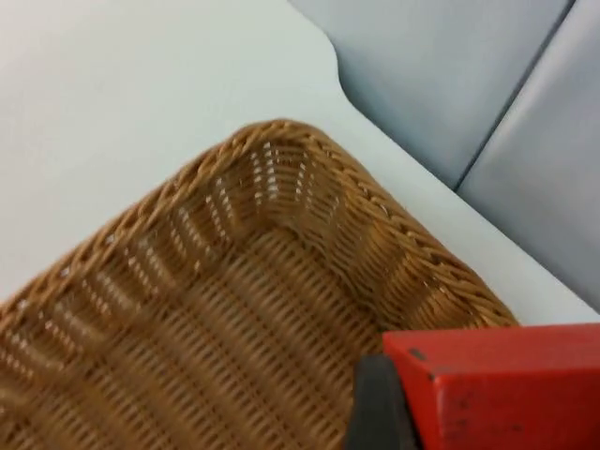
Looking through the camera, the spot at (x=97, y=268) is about 275mm away.
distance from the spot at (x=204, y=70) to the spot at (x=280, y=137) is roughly 127mm
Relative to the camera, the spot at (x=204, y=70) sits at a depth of 395mm.
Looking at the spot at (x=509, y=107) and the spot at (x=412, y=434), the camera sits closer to the spot at (x=412, y=434).
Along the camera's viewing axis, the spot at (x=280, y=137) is 300mm out.
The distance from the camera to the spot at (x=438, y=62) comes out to 339mm.
